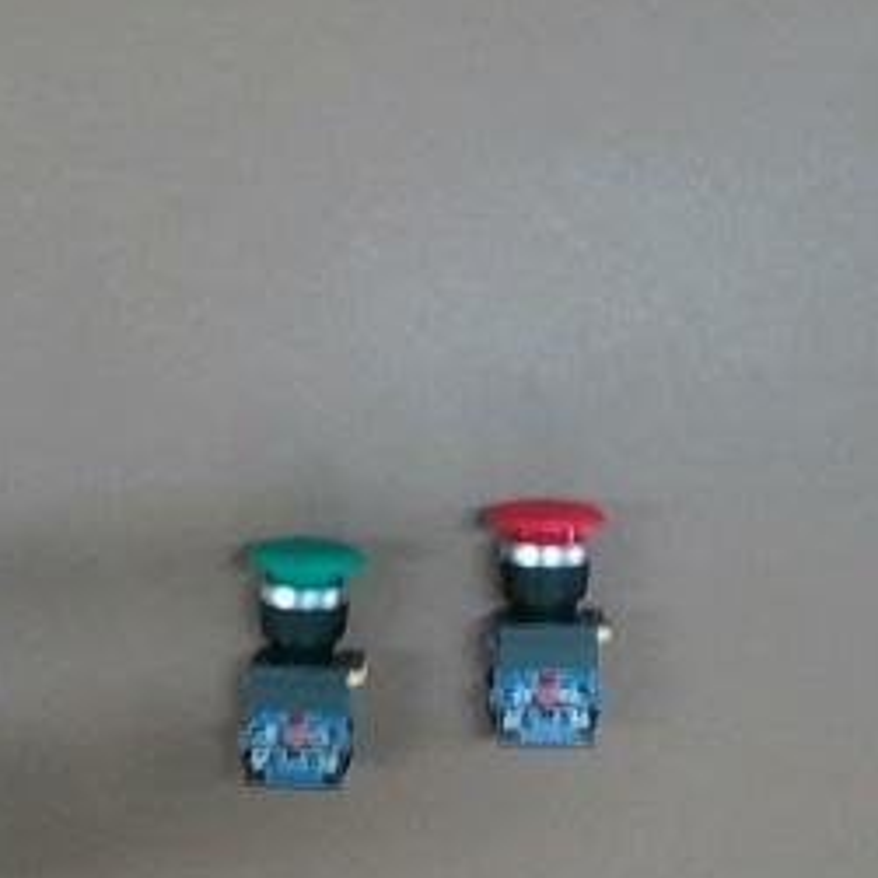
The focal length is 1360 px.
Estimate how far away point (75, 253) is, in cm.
45.8
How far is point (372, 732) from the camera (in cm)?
46.9
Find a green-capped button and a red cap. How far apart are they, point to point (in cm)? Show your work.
Green-capped button: pixel (302, 561), depth ≈ 43.6 cm
Red cap: pixel (526, 519), depth ≈ 44.0 cm
Difference in the image plane ≈ 7.3 cm
Depth difference = 44.0 - 43.6 = 0.4 cm
Total distance = √(difference in the image plane² + depth difference²) = √(7.3² + 0.4²) = 7.3 cm
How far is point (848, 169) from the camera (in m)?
0.457
